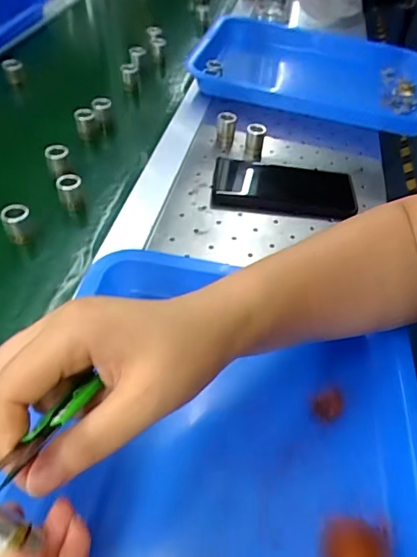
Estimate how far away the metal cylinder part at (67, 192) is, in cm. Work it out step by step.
Opposite edges: (69, 173), (69, 210)
Physical size ≈ 3.9 cm
Apparent size = 210 - 173 = 37 px
Focal length ≈ 460 px
Depth = focal length · physical size / apparent size = 460 · 3.9 / 37 = 48.5 cm
